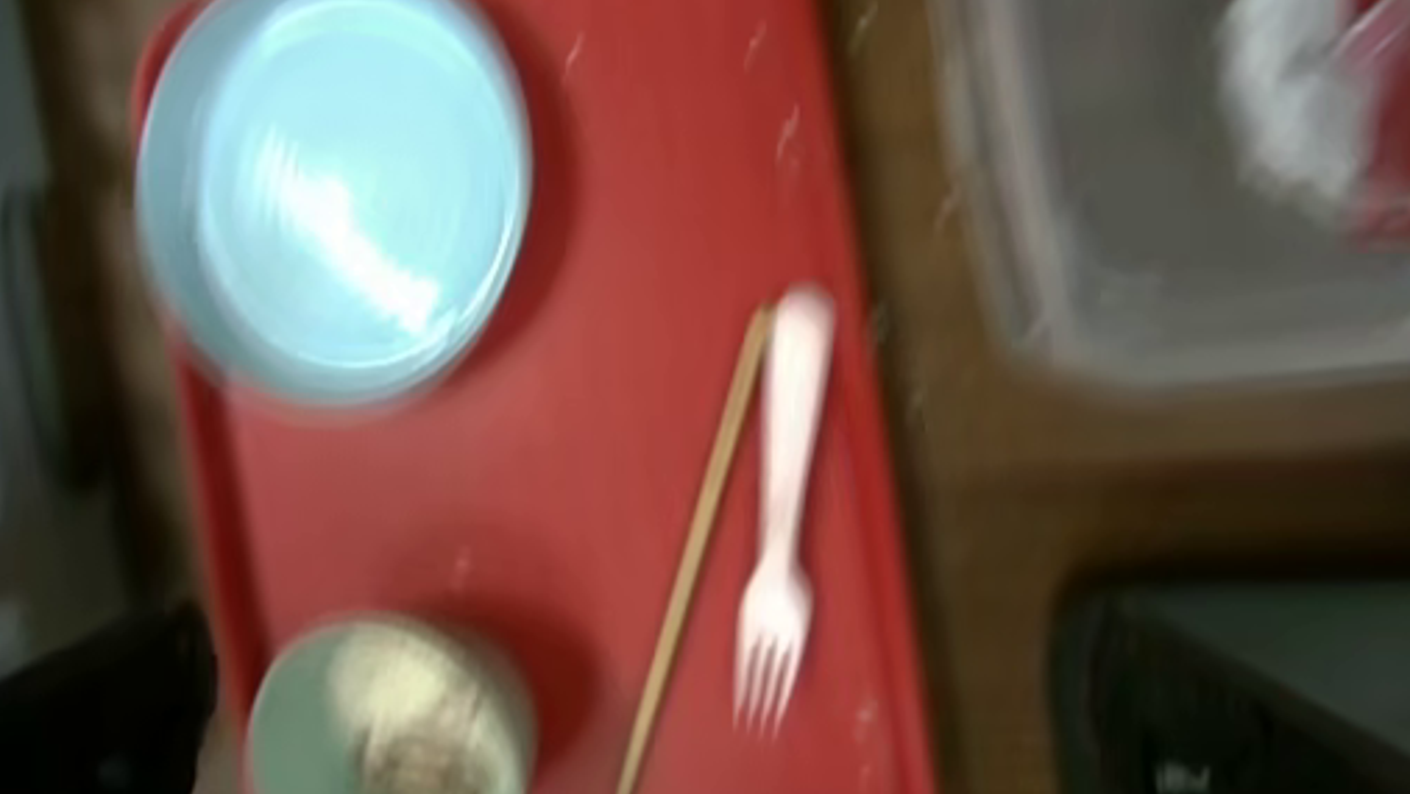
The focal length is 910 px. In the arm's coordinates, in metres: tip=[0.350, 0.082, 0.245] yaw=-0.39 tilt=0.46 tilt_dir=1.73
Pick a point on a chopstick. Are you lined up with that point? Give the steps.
Chopstick: at (745, 377)
Spot straight below the gripper: (816, 373)
Error right in the picture ≈ -0.028 m
Error up in the picture ≈ -0.004 m
Picture right, in the arm's axes = (cos(yaw), sin(yaw)) = (cos(-0.39), sin(-0.39)) = (0.925, -0.380)
Picture up, in the arm's axes = (-sin(yaw), cos(yaw)) = (0.380, 0.925)
Move = error right * picture right + error up * picture up = -0.028 * (0.925, -0.380) + (-0.004) * (0.380, 0.925) = (-0.027, 0.007) m
Target = tip + move = (0.350, 0.082) + (-0.027, 0.007) = (0.323, 0.089) m
Distance to move = sqrt((-0.027)^2 + 0.007^2) = 0.028 m
Lined up (within 0.02 m)? 0.028 >= 0.02, so no
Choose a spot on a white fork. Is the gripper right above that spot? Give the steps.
White fork: at (776, 600)
Spot straight below the gripper: (816, 373)
Error right in the picture ≈ -0.014 m
Error up in the picture ≈ -0.088 m
Picture right, in the arm's axes = (cos(yaw), sin(yaw)) = (cos(-0.39), sin(-0.39)) = (0.925, -0.380)
Picture up, in the arm's axes = (-sin(yaw), cos(yaw)) = (0.380, 0.925)
Move = error right * picture right + error up * picture up = -0.014 * (0.925, -0.380) + (-0.088) * (0.380, 0.925) = (-0.046, -0.076) m
Target = tip + move = (0.350, 0.082) + (-0.046, -0.076) = (0.304, 0.006) m
Distance to move = sqrt((-0.046)^2 + (-0.076)^2) = 0.089 m
Lined up (within 0.02 m)? 0.089 >= 0.02, so no
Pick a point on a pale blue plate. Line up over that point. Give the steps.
Pale blue plate: at (335, 146)
Spot straight below the gripper: (816, 373)
Error right in the picture ≈ -0.205 m
Error up in the picture ≈ 0.090 m
Picture right, in the arm's axes = (cos(yaw), sin(yaw)) = (cos(-0.39), sin(-0.39)) = (0.925, -0.380)
Picture up, in the arm's axes = (-sin(yaw), cos(yaw)) = (0.380, 0.925)
Move = error right * picture right + error up * picture up = -0.205 * (0.925, -0.380) + 0.090 * (0.380, 0.925) = (-0.155, 0.161) m
Target = tip + move = (0.350, 0.082) + (-0.155, 0.161) = (0.195, 0.243) m
Distance to move = sqrt((-0.155)^2 + 0.161^2) = 0.223 m
Lined up before moving (within 0.02 m)? 0.223 >= 0.02, so no
